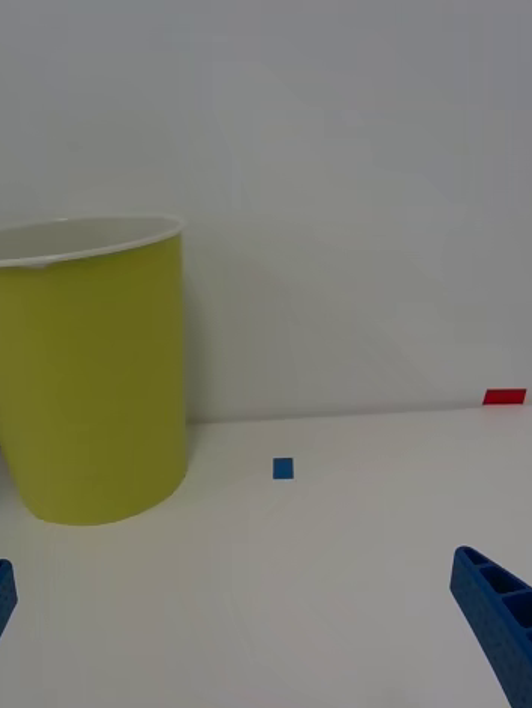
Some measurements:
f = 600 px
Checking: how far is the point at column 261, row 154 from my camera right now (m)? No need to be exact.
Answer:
~0.56 meters
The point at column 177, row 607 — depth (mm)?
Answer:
~388 millimeters
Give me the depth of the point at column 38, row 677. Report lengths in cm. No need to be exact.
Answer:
~34 centimeters
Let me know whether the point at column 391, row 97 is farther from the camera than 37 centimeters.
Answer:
yes
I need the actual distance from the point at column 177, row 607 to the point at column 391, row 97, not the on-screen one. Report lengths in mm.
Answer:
~465 millimeters
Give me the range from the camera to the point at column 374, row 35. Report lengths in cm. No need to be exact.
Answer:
~53 centimeters
